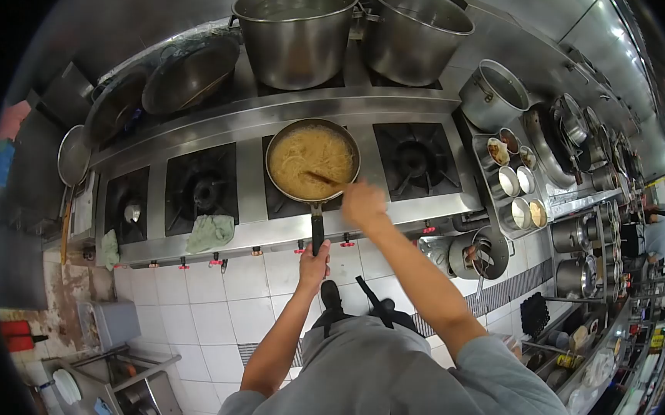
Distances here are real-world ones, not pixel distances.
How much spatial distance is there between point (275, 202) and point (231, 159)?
238 millimetres

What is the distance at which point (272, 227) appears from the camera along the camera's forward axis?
732 millimetres

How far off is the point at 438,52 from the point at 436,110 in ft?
0.89

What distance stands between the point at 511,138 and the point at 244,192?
106.0 cm

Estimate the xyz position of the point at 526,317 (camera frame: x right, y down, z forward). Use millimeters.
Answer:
(1641, 924, 1338)

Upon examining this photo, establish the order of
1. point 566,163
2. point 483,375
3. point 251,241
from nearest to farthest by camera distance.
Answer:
point 483,375 → point 251,241 → point 566,163

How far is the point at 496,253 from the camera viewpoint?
98.5 cm

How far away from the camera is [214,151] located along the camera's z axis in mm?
779

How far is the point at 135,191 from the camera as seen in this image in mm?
749

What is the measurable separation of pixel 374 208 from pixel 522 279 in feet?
6.40

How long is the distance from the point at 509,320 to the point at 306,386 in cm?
195.5

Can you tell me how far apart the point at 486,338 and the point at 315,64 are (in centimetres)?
83.0

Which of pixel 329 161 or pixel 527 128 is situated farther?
pixel 527 128

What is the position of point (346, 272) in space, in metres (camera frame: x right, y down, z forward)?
(0.087, 0.400, 1.413)

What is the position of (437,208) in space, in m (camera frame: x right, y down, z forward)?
(0.366, 0.001, 0.771)

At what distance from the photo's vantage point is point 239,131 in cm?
86.8

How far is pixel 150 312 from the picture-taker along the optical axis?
1200 mm

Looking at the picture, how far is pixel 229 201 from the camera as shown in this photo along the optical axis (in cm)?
73.6

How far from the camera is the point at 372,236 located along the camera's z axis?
413 mm

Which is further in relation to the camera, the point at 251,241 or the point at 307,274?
the point at 251,241

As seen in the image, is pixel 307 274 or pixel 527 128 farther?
pixel 527 128

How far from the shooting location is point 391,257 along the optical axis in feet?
1.30

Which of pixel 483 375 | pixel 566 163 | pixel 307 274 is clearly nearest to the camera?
pixel 483 375
